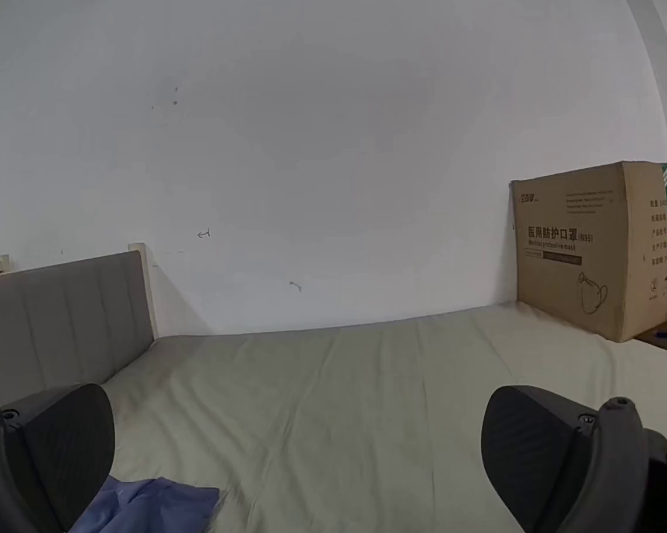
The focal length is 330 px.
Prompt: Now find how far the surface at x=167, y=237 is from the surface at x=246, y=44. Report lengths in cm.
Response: 84.0 cm

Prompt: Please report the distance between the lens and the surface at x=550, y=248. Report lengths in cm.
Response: 104.2 cm

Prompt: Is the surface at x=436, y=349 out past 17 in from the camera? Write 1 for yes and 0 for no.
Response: 1

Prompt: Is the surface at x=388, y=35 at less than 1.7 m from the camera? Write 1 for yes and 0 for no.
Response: 1

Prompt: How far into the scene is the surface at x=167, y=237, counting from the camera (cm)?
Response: 117.1 cm

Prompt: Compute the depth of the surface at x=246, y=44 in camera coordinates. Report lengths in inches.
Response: 42.7 in

